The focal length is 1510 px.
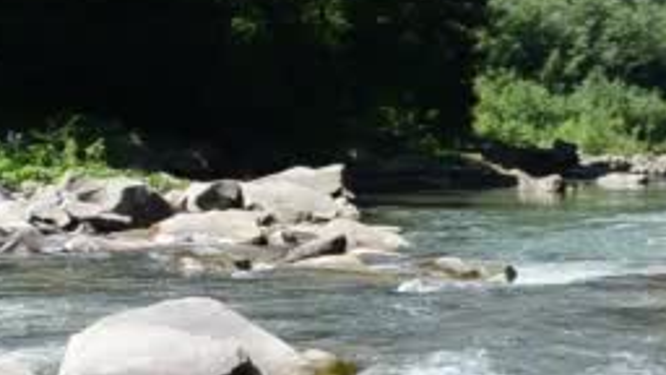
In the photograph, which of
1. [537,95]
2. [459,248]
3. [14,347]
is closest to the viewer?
[14,347]

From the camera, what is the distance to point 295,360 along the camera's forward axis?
11.7 m

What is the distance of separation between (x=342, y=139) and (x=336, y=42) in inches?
134

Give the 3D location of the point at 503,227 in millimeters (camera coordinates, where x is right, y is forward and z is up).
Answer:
(3232, 28565, -764)

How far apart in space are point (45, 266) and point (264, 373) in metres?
8.90

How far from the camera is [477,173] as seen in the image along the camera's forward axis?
48.5 meters

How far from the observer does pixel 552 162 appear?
54988 mm

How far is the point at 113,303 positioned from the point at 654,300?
5.89 m

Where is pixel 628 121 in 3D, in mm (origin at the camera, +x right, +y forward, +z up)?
(15212, 77518, 3421)

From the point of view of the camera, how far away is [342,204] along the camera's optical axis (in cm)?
2807

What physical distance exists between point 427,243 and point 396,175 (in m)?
21.7

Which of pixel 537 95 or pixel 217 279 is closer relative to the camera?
pixel 217 279

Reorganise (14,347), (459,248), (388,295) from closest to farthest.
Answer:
(14,347)
(388,295)
(459,248)

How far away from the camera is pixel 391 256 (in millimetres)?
20215

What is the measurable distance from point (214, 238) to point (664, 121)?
194 ft

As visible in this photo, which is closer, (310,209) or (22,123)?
(310,209)

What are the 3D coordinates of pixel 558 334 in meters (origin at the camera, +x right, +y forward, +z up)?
(2.11, 14.08, -1.38)

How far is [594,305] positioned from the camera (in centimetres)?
1606

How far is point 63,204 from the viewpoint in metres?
25.5

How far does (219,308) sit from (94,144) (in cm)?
2402

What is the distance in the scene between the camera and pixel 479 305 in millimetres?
16039

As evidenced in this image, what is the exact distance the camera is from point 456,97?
185 ft
